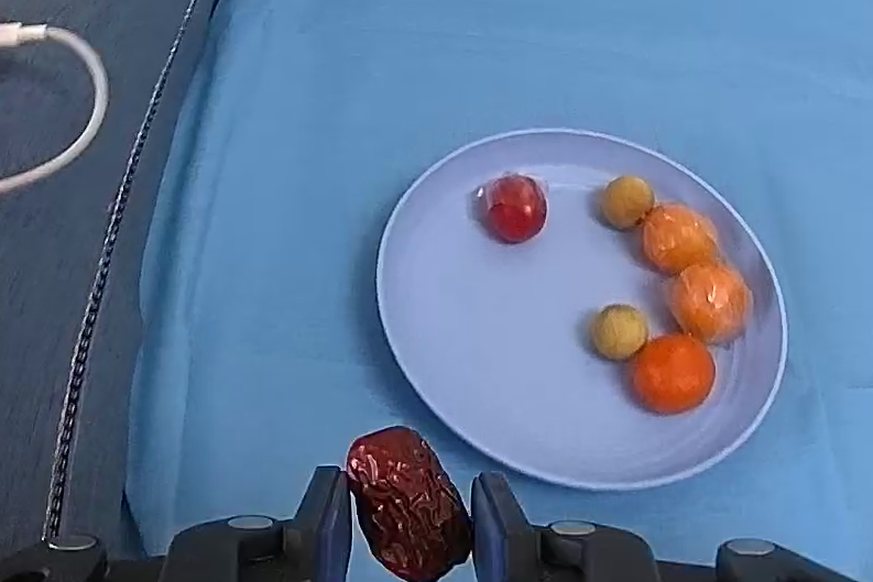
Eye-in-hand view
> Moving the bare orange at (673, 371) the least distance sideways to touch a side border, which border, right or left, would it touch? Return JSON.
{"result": "right"}
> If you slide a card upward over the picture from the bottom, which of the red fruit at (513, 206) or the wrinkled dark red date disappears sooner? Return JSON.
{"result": "the wrinkled dark red date"}
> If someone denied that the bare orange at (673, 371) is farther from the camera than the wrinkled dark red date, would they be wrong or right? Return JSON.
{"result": "wrong"}
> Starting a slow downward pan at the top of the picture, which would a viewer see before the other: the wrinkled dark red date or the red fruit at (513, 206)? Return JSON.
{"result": "the red fruit"}
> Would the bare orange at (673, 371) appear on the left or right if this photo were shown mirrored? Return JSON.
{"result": "left"}
